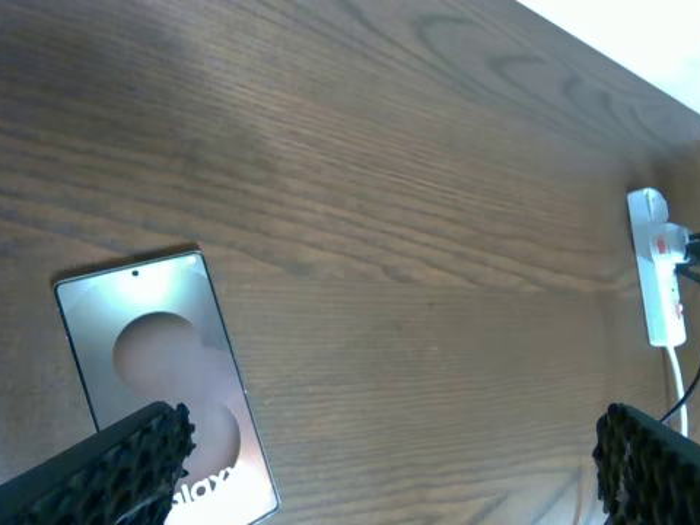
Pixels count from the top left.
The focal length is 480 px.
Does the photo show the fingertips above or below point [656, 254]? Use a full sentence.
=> The fingertips appear below point [656, 254] in the photo.
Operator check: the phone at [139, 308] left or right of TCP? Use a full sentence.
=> In this image, the phone sits on the gripper's left.
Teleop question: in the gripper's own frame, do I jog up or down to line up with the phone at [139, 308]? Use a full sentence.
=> In the gripper frame, pointing straight at the phone at [139, 308] requires the gripper to move down.
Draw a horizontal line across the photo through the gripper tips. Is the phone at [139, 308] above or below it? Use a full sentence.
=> In the photo, the phone at [139, 308] is above the gripper tips.
